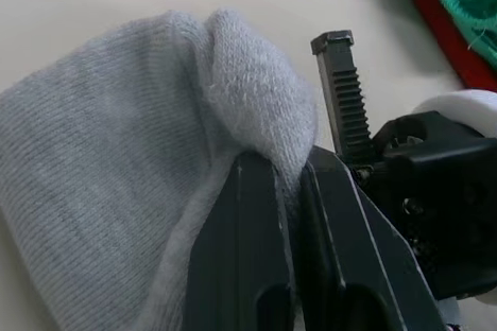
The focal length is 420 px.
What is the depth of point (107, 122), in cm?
9.8
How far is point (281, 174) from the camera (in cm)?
7.6
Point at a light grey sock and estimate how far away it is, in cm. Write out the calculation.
Pixel: (107, 152)
Endpoints: (26, 264), (314, 107)
Size in the image = sqrt((314 - 26)**2 + (264 - 107)**2) = 328 px
True size ~ 6.9 cm
Distance from the camera = focal length * true size / size in the image = 420 * 6.9 / 328 = 8.8 cm
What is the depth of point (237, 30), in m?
0.094
